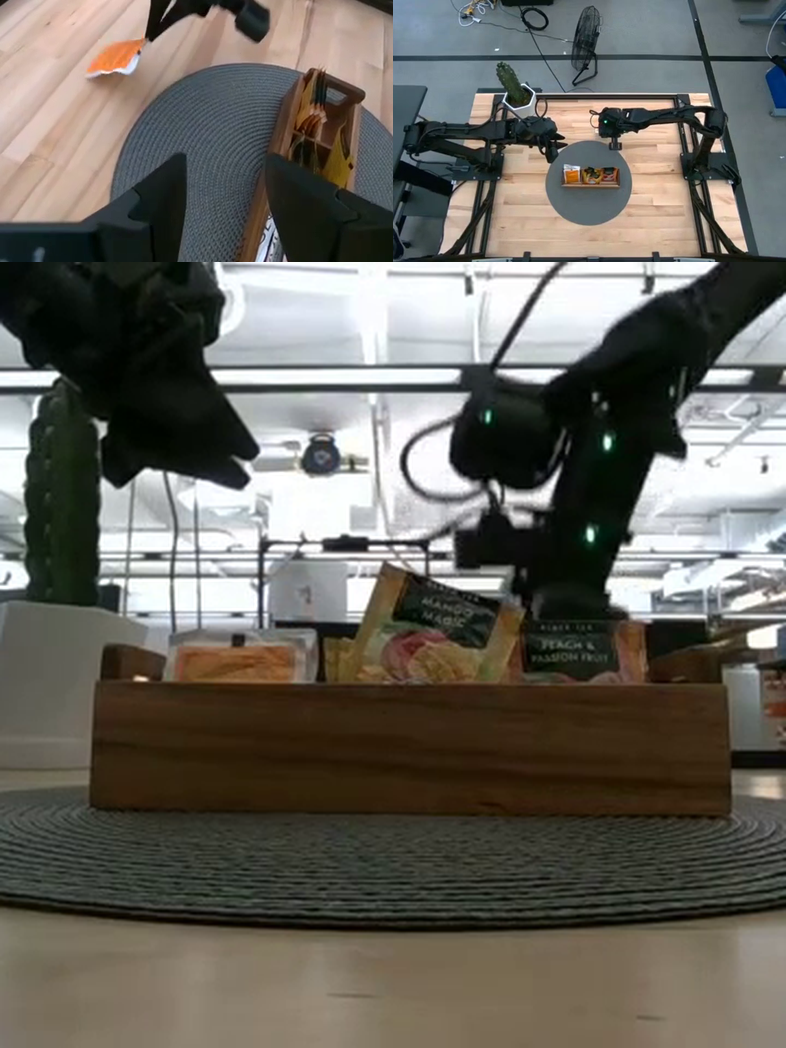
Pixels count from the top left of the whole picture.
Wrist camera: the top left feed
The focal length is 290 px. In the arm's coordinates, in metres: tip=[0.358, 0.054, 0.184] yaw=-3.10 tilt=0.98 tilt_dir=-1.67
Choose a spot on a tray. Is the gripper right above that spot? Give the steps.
Tray: pixel (307, 132)
Going straight down, the gripper lands at: (170, 257)
Gap right in the picture ≈ 0.127 m
Gap up in the picture ≈ 0.111 m
Picture right, in the arm's axes = (cos(yaw), sin(yaw)) = (cos(-3.10), sin(-3.10)) = (-0.999, -0.042)
Picture up, in the arm's axes = (-sin(yaw), cos(yaw)) = (0.042, -0.999)
Move = gap right · picture right + gap up · picture up = 0.127 · (-0.999, -0.042) + 0.111 · (0.042, -0.999) = (-0.122, -0.116) m
New position = tip + move = (0.358, 0.054) + (-0.122, -0.116) = (0.236, -0.062) m
Distance to move = √((-0.122)² + (-0.116)²) = 0.168 m
Lined up (within 0.02 m)? 0.168 ≥ 0.02, so no
